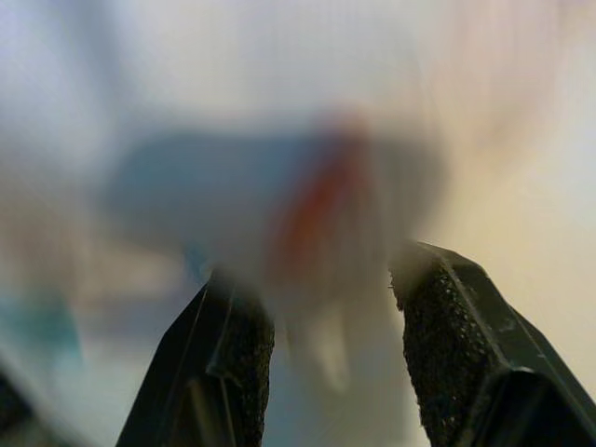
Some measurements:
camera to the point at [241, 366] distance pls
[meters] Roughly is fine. The point at [241, 366] sits about 0.07 meters away.
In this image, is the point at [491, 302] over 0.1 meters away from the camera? no
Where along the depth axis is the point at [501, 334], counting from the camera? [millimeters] The point at [501, 334] sits about 63 millimeters away.
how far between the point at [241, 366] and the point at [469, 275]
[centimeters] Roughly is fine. approx 5 centimeters
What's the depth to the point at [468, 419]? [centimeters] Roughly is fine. The depth is 6 centimeters.
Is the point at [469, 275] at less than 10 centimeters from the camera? yes
